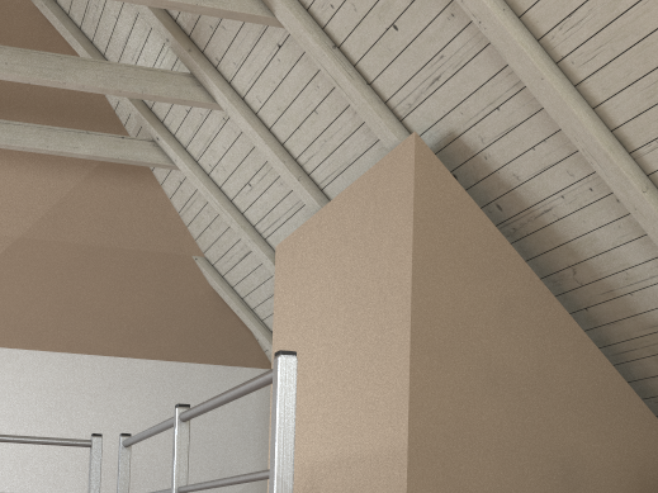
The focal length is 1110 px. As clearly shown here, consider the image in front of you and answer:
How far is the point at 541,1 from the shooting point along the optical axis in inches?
95.1

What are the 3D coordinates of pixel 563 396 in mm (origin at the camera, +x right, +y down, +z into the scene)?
(592, 379, 2862)

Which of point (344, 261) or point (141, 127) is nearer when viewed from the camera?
point (344, 261)

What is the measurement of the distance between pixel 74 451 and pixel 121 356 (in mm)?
458

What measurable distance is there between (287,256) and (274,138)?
427 millimetres

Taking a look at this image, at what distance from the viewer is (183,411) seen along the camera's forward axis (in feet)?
8.32

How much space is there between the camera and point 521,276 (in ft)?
9.51

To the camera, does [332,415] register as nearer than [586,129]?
No

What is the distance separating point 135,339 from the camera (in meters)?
4.71

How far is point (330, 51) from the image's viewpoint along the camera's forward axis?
3.01m

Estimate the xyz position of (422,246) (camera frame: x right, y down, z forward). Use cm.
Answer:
(23, 0, 282)

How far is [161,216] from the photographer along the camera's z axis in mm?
4543

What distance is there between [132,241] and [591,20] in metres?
2.58

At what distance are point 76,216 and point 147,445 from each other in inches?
40.0

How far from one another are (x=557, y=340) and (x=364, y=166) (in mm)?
782

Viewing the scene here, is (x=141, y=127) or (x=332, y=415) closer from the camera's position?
(x=332, y=415)

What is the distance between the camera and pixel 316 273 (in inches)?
137

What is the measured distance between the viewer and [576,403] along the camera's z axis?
287 cm

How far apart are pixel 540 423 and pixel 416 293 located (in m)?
0.46

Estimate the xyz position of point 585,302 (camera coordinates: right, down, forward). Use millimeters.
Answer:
(655, 149, 2962)

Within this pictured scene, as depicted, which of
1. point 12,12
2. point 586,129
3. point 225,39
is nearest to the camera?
point 586,129

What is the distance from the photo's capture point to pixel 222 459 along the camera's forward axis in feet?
15.7

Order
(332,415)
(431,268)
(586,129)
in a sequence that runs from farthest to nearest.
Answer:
(332,415)
(431,268)
(586,129)
